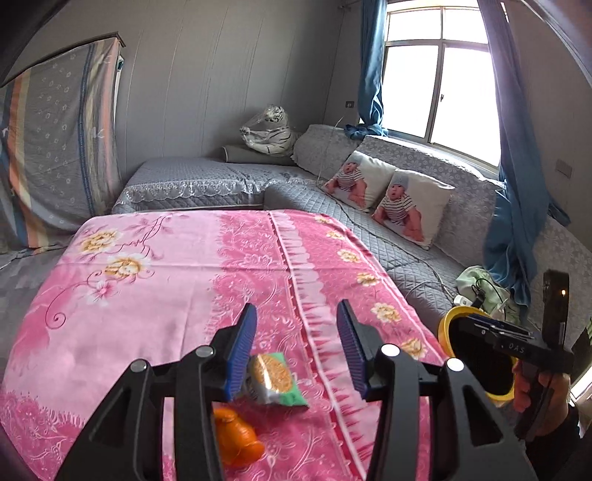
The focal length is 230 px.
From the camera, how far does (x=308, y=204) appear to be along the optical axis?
3.764 feet

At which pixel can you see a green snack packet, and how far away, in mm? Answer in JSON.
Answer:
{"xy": [275, 381], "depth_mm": 192}

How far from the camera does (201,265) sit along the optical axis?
1.242ft

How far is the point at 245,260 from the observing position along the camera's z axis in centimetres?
41.3

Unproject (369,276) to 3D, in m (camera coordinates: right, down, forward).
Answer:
(0.142, 0.048, 0.427)

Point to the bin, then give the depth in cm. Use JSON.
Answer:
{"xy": [446, 329], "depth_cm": 35.6}

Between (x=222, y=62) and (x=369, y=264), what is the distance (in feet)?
7.543

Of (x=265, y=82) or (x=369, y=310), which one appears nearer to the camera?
(x=369, y=310)

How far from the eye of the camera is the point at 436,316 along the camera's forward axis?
0.560 meters

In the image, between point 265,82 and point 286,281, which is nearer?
point 286,281

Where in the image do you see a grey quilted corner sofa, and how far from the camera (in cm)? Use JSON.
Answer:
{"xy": [370, 229], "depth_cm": 103.9}

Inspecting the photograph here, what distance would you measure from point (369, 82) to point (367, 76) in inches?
2.29

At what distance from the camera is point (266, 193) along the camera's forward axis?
1.418m

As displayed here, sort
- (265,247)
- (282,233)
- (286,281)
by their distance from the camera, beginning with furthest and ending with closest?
(282,233) → (265,247) → (286,281)

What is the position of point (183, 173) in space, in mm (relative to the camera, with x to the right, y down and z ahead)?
(-769, -532, 1351)

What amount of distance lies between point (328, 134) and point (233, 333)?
215.1 cm

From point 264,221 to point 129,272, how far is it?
0.332 m

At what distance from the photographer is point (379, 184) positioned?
49.71 inches

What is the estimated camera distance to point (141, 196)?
1074mm

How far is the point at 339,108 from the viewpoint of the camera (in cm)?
212.4
